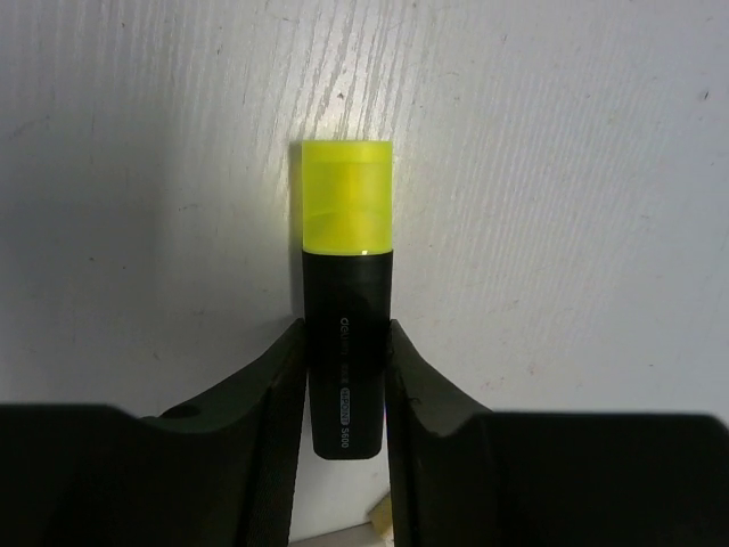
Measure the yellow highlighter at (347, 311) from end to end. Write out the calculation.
Physical size ~ 9.9 cm
Opposite edges: (346, 141), (349, 458)
Size in pixels = sqrt((349 - 346)**2 + (458 - 141)**2) = 317 px
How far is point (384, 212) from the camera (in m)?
0.13
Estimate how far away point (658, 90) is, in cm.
15.8
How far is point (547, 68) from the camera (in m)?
0.14
